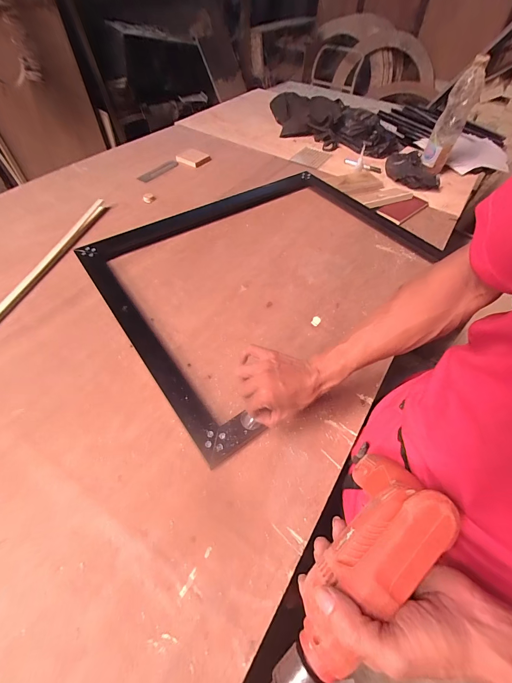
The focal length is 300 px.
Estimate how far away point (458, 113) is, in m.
0.965
